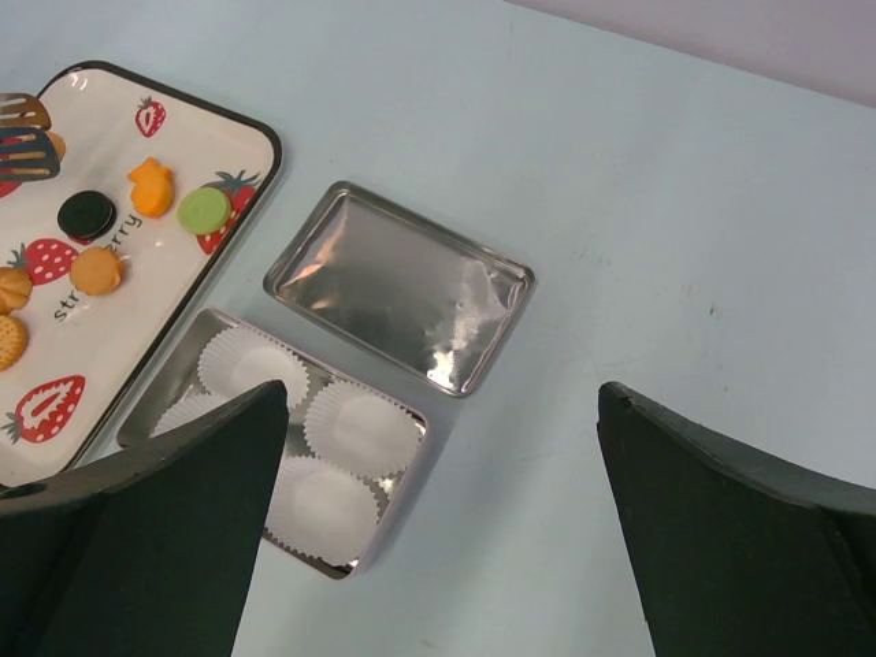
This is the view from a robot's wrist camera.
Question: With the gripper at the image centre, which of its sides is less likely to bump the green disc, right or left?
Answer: right

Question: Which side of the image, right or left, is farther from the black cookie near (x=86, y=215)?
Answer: right

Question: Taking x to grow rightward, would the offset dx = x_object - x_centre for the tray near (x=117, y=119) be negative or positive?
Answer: negative

